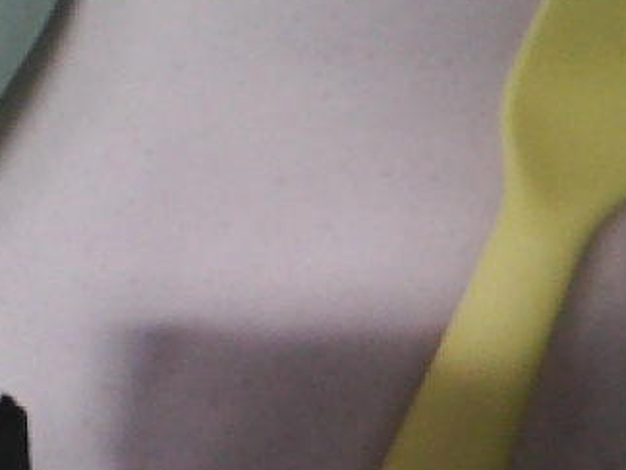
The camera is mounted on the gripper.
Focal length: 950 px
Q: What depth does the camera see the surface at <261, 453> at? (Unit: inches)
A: 5.9 inches from the camera.
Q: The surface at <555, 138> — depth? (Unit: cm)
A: Approximately 13.7 centimetres.
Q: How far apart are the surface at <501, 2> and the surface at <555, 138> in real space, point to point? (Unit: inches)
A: Straight line: 1.0 inches.
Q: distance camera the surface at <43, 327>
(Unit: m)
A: It's 0.159 metres away.
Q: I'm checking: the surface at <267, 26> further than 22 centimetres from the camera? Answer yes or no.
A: no
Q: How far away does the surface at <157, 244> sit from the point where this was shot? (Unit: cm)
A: I'd estimate 15.6 centimetres.
